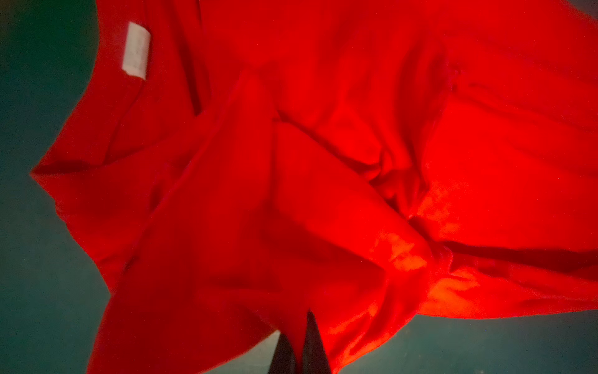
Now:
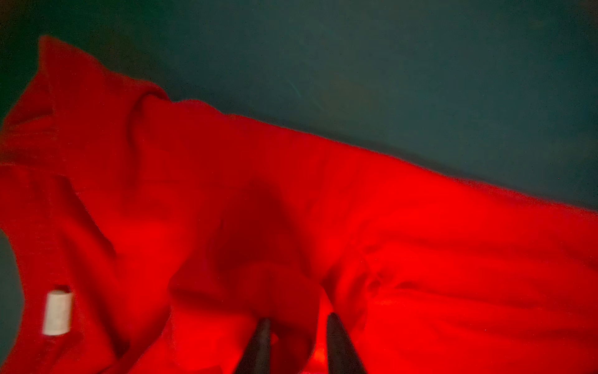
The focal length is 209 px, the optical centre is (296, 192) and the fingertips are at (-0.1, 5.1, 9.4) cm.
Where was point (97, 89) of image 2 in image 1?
out of view
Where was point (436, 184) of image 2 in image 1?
out of view
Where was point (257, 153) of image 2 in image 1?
out of view
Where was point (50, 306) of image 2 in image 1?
[131, 37]
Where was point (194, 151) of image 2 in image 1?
out of view
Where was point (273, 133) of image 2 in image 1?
out of view
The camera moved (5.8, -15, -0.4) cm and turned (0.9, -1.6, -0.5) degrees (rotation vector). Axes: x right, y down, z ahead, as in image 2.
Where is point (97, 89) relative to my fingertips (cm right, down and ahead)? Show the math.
In image 1: out of view, so can't triangulate
Depth ≈ 10.4 cm
Right of the camera ≈ -9.9 cm
Down from the camera ≈ -4.8 cm
From the fingertips = (right, down, depth) - fingertips = (-9.9, -4.8, 10.4) - (-0.1, 5.1, 9.4) = (-9.8, -9.9, 1.0) cm
Between the fingers? no
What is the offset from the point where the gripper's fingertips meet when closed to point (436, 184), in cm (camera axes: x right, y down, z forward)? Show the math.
In image 1: out of view, so can't triangulate
Depth ≈ 16.7 cm
Right of the camera = (x - centre x) × depth / focal length = (436 - 296) × 16.7 / 209 = 11.2 cm
Down from the camera = (y - centre y) × depth / focal length = (184 - 192) × 16.7 / 209 = -0.6 cm
From the fingertips = (right, down, depth) - fingertips = (11.2, -0.6, 16.7) - (-0.1, 5.1, 9.4) = (11.3, -5.7, 7.3) cm
Between the fingers? no
